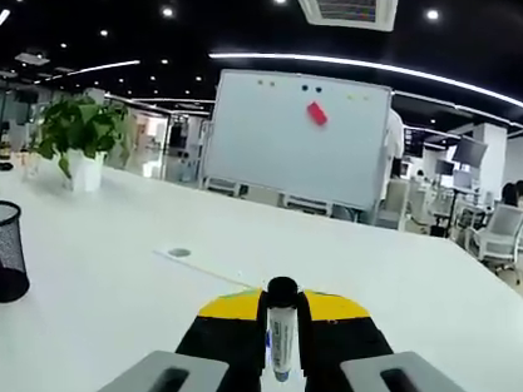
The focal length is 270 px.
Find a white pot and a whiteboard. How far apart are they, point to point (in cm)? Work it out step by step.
White pot: at (85, 169), depth: about 67.7 cm
Whiteboard: at (267, 143), depth: about 131.7 cm
Offset in the image plane: about 57.5 cm
Depth offset = 131.7 - 67.7 = 64.0 cm
Total distance = sqrt(offset in the image plane^2 + depth offset^2) = sqrt(57.5^2 + 64.0^2) = 86.0 cm
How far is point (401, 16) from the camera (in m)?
2.369
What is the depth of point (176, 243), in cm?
49.0
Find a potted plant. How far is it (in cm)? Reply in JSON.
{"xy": [80, 130], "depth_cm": 59.7}
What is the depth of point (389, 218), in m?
2.235
